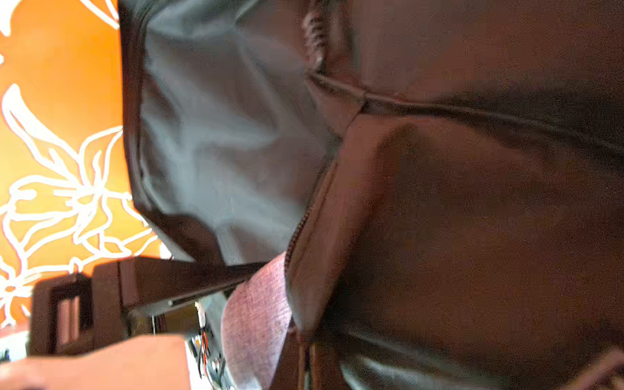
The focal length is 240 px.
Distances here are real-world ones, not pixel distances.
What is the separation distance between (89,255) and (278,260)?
2.209 ft

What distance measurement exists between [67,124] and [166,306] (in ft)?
1.633

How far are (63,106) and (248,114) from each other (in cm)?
48.3

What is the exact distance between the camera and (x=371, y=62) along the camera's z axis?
0.360 feet

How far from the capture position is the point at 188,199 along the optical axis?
0.235 m

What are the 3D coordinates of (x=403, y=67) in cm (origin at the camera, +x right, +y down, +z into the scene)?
(3.9, -5.1, 10.1)

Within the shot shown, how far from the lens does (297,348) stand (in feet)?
0.239

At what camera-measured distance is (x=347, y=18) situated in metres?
0.117

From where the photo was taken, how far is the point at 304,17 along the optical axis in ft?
0.430

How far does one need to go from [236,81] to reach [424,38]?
13.0 centimetres

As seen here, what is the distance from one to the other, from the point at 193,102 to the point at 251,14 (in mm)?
85

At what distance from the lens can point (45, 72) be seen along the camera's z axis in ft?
1.270

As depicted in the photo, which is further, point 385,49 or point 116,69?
point 116,69

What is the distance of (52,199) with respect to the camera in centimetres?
46.2

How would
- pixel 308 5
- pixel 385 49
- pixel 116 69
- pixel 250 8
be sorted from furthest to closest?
1. pixel 116 69
2. pixel 250 8
3. pixel 308 5
4. pixel 385 49

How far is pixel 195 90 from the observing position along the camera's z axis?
19.6cm

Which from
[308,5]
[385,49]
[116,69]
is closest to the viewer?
[385,49]

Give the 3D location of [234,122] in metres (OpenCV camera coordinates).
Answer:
(-0.058, -0.051, 0.176)

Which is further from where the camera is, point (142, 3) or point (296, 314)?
point (142, 3)

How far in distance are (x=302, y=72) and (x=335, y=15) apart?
31mm

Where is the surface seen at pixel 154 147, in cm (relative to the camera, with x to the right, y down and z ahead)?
(-16.2, -4.7, 24.2)

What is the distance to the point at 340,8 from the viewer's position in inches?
4.71

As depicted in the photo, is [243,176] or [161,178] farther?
[161,178]
